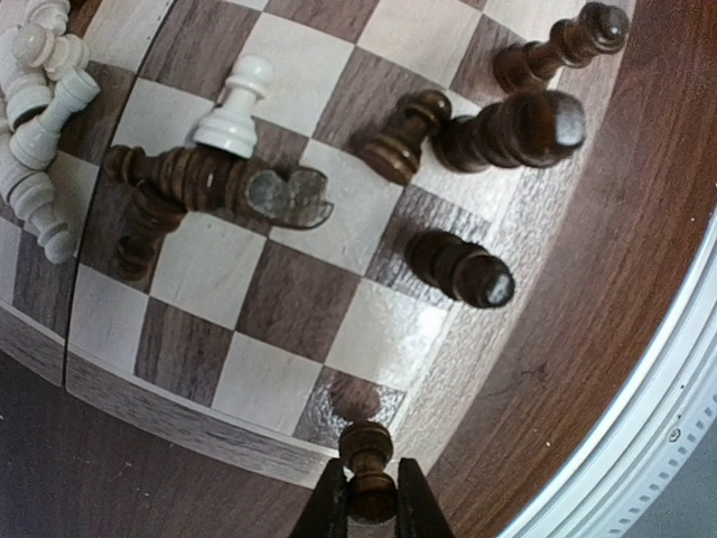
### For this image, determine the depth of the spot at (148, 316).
0.105 m

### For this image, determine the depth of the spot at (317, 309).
0.111 m

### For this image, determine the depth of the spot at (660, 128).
0.134 m

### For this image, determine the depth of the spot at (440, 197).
0.107 m

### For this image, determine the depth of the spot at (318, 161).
0.101 m

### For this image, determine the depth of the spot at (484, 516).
0.175 m

